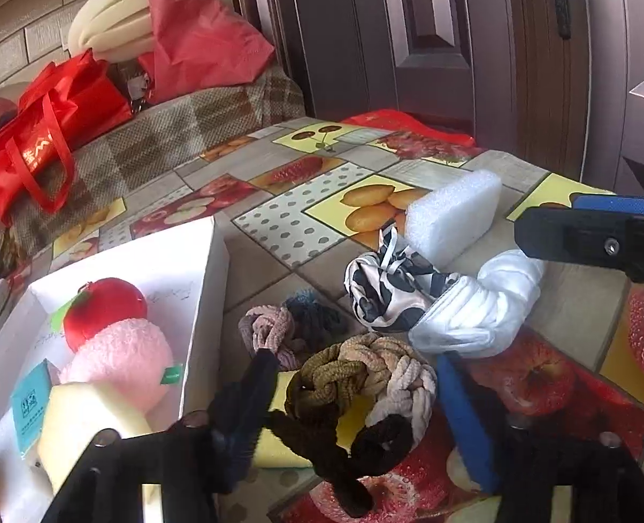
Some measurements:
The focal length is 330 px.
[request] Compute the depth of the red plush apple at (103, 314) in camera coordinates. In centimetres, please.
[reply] 17.8cm.
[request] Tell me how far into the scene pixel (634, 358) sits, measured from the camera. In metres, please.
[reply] 0.116m.
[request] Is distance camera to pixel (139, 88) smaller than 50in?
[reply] Yes.
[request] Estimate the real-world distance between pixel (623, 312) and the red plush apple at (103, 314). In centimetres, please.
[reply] 33.4cm.
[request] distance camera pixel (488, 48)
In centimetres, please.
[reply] 47.4cm.
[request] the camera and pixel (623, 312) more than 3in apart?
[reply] Yes.
